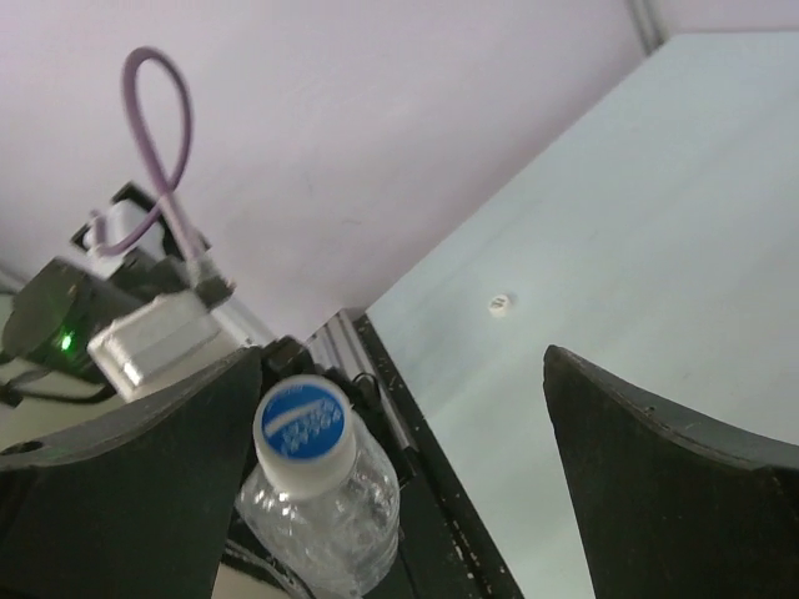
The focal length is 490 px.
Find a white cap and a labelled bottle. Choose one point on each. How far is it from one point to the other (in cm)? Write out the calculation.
White cap: at (303, 433), depth ≈ 16.1 cm
Labelled bottle: at (317, 499), depth ≈ 17.9 cm
Difference across the image ≈ 2.9 cm
Depth difference = 17.9 − 16.1 = 1.8 cm
Distance = √(difference across the image² + depth difference²) = √(2.9² + 1.8²) = 3.4 cm
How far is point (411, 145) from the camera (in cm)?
81.2
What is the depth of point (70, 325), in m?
0.26
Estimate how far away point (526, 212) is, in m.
0.75
